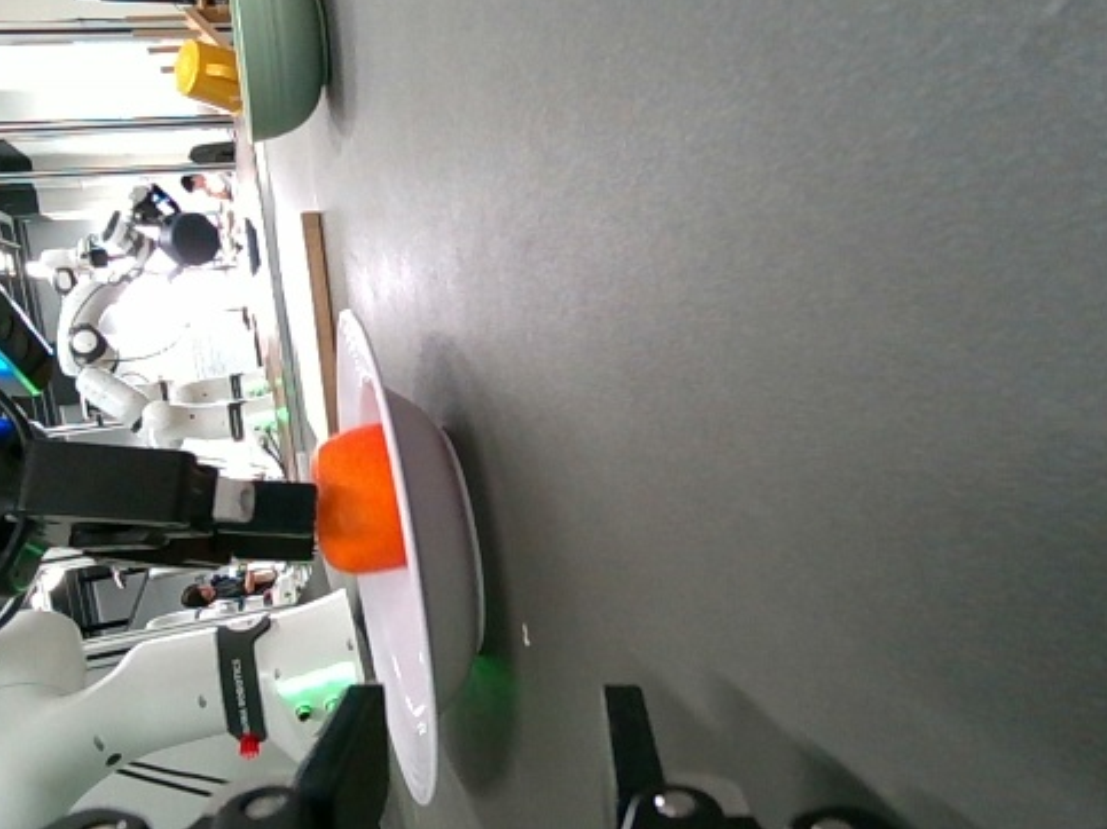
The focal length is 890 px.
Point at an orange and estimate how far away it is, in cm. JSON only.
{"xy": [356, 500], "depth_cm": 37.3}
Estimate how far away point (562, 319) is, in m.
0.235
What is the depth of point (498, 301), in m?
0.288
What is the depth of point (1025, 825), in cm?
10.7
